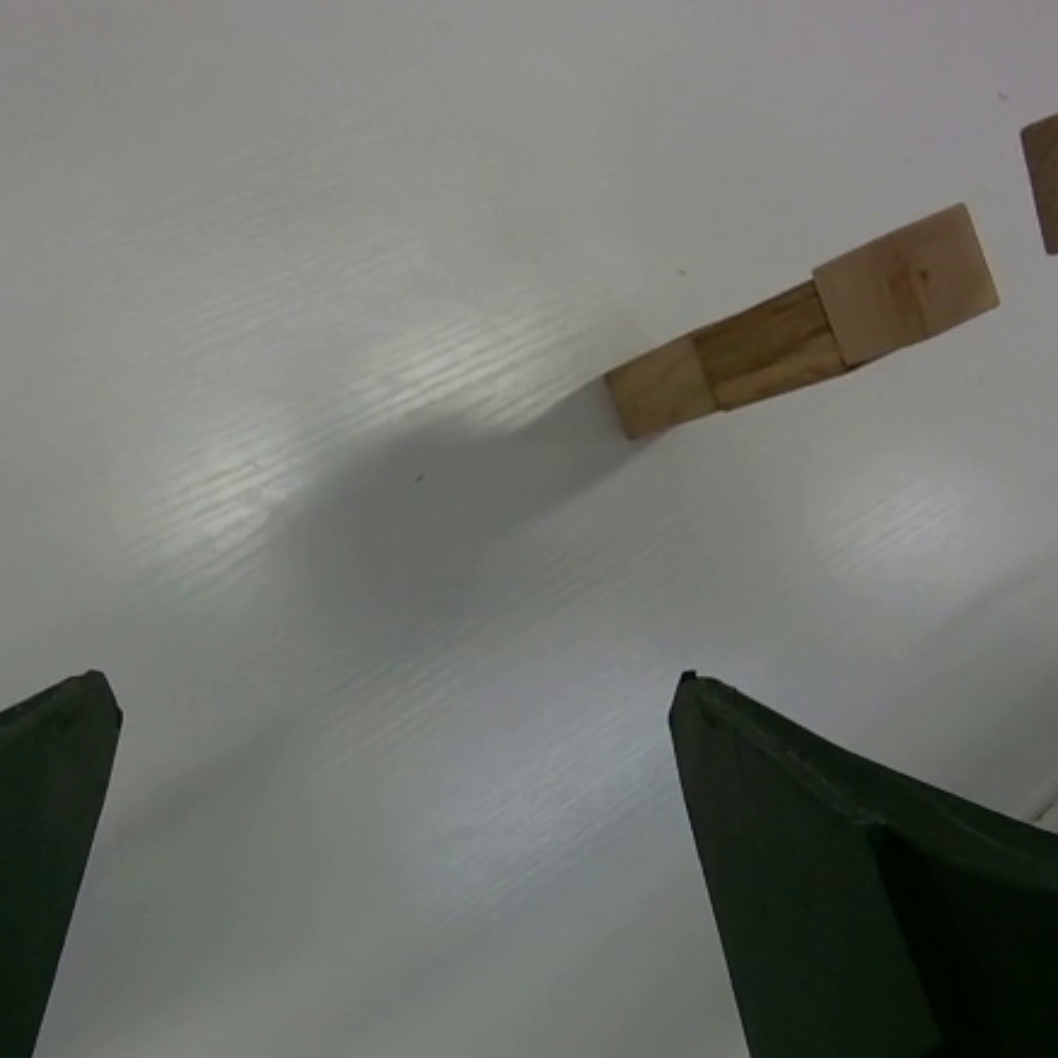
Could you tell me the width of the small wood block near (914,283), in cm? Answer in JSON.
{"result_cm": 2.8}
